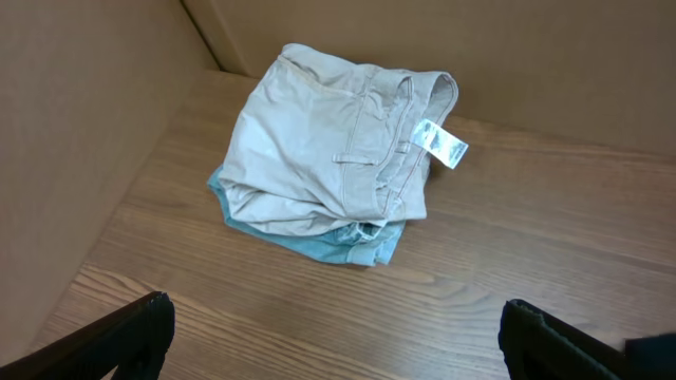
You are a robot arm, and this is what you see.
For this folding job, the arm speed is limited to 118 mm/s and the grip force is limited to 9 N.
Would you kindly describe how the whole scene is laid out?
A small pile of folded clothing sits in the upper middle of a wood-grain surface, with plain brown panels behind it and to its left. The rest of the surface is mostly clear, and dark gripper parts show along the bottom edge.
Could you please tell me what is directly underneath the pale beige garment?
A teal-blue piece of fabric
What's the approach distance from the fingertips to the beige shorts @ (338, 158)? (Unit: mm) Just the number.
321
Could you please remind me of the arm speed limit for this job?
The arm speed is limited to 118 mm/s.
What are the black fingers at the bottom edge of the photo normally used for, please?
Gripping and picking up objects
